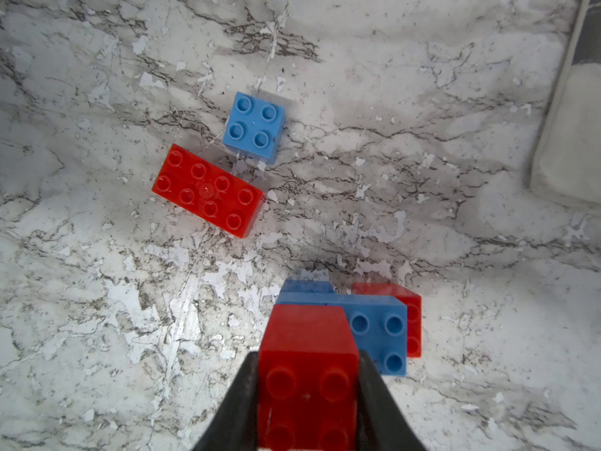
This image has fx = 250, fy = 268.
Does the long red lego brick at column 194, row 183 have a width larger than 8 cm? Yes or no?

no

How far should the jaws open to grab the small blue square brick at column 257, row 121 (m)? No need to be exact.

0.03 m

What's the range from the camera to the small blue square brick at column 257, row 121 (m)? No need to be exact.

0.16 m

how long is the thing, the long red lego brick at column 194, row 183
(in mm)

66 mm

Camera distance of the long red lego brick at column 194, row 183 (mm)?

161 mm

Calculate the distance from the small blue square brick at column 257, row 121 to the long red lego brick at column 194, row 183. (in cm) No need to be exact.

5 cm

